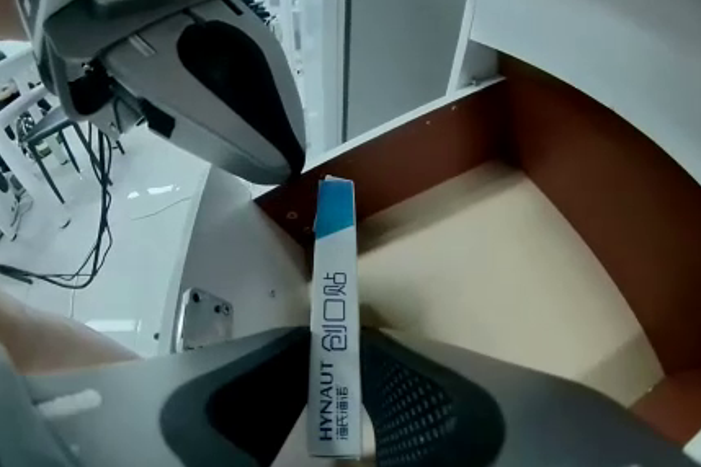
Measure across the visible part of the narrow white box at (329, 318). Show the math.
Actual size ≈ 2.1 cm
Edges: (311, 318), (358, 318)
Apparent size = 358 - 311 = 47 px
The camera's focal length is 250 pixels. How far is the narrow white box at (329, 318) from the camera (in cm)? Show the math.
Distance from the camera = focal length · actual size / apparent size = 250 · 2.1 / 47 = 11.2 cm
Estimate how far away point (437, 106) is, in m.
0.210
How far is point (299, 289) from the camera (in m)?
0.249
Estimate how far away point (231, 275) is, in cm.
16.5
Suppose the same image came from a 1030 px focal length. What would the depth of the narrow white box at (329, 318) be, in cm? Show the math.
Distance from the camera = focal length · actual size / apparent size = 1030 · 2.1 / 47 = 46.0 cm
